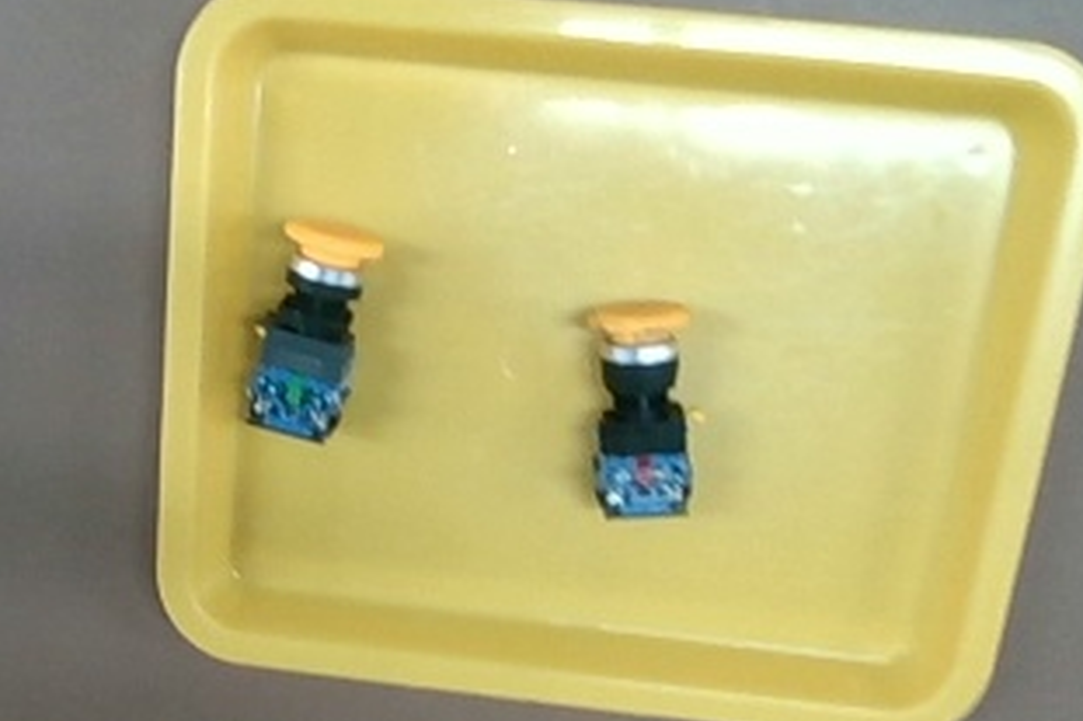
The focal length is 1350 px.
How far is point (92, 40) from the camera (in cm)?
52.0
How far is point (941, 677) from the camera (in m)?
0.539
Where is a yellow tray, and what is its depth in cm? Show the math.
Pixel: (941, 409)
Opposite edges: (166, 318), (1057, 403)
Span in pixels = sqrt((1057 - 166)^2 + (403 - 318)^2) = 895 px
True span: about 34.0 cm
Distance from the camera = focal length * true span / span in pixels = 1350 * 34.0 / 895 = 51.3 cm
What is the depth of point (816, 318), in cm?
51.9
